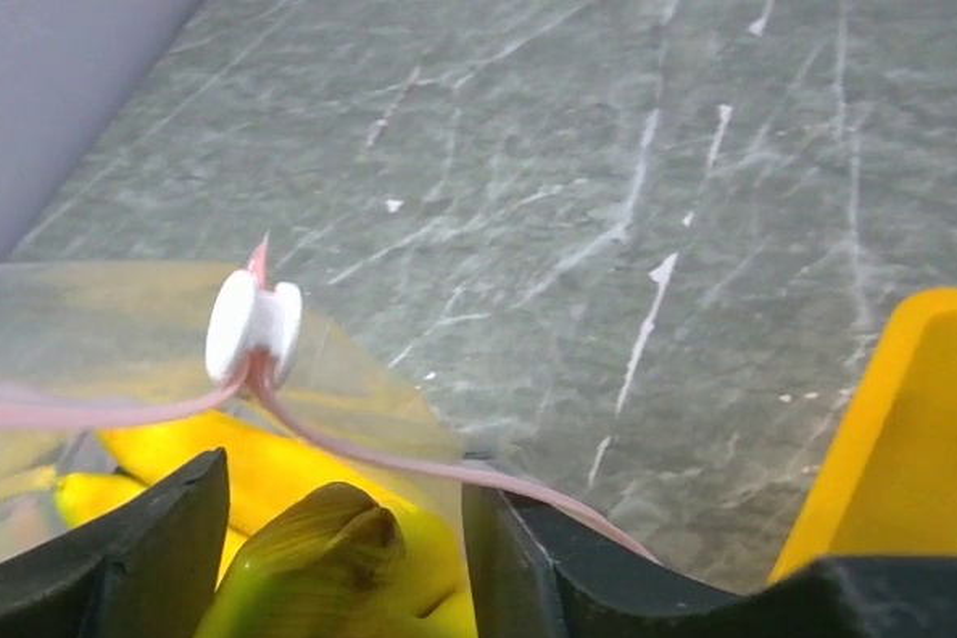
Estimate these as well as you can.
How far should the end effector advance along its axis to be level with the yellow tray at x=928, y=487?
Answer:
Approximately 2.7 in.
Estimate the left/right move needed to align the gripper with the yellow tray at x=928, y=487.
Answer:
It comes to 9.1 in to the right.
